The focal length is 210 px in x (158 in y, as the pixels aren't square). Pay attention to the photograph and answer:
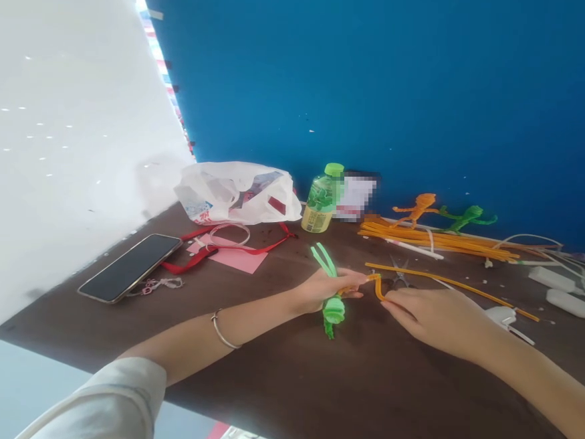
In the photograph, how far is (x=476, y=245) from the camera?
19.17 inches

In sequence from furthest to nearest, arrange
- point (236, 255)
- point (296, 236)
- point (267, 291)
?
point (296, 236), point (236, 255), point (267, 291)

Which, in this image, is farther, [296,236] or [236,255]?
[296,236]

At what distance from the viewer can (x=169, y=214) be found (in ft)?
1.64

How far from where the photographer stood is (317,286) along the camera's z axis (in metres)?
0.32

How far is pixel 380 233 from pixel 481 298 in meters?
0.22

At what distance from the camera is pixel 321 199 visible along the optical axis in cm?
39.0

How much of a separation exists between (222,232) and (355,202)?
314 millimetres

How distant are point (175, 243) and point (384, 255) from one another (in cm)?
42.4

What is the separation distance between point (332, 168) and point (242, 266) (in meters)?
0.28

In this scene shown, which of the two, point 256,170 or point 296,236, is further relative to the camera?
point 296,236

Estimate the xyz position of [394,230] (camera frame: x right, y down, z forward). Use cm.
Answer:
(23.8, 3.5, 50.2)

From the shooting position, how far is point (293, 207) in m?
0.36

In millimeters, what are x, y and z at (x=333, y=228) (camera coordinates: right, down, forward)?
(97, 28, 503)

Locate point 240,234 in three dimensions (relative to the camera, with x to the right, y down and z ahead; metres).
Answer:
(-0.114, 0.043, 0.465)

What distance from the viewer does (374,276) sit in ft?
1.06

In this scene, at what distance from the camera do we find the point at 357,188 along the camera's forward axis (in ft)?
1.61

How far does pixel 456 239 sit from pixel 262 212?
0.45m

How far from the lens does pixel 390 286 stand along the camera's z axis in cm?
39.7

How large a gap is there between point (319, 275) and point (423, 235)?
312 mm

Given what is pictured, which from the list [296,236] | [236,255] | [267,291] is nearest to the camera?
[267,291]

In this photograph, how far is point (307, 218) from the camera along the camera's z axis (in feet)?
1.50
